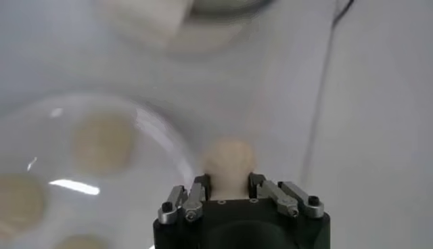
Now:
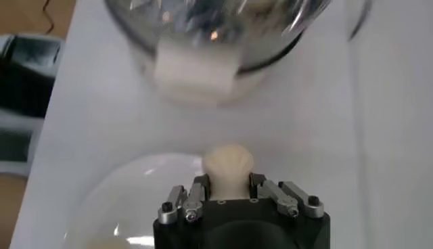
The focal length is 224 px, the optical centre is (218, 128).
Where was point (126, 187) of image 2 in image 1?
[50, 123]
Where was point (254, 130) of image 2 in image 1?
[212, 92]
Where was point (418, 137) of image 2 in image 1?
[368, 135]
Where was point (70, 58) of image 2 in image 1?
out of view
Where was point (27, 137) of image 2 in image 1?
out of view
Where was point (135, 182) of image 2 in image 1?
[63, 120]
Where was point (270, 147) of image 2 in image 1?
[225, 114]
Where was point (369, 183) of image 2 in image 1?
[312, 168]
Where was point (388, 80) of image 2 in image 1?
[359, 74]
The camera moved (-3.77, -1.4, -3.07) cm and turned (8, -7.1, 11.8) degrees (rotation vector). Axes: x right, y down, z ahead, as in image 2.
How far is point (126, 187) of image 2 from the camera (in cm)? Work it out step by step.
Match in image 1: (50, 123)
Lens distortion: small
Corrected for the turn = (50, 123) rotated by (-8, 7.1, -11.8) degrees = (93, 183)
Disparity in x = 93 - 126 = -33 px
Pixels from centre = 93 - 218 = -125 px
Depth = (focal length × move right - pixels from centre × move ahead) / disparity = (224 × (-3.77) - (-125) × (-3.07)) / (-33) = (-844.48 - 383.75) / (-33) = -1228.23 / (-33) = 37.2 cm
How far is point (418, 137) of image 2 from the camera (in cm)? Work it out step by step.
Match in image 1: (368, 135)
Lens distortion: small
Corrected for the turn = (368, 135) rotated by (-8, 7.1, -11.8) degrees = (414, 131)
Disparity in y = 131 - 137 = -6 px, too small to triangulate
Estimated depth ≈ 50.6 cm
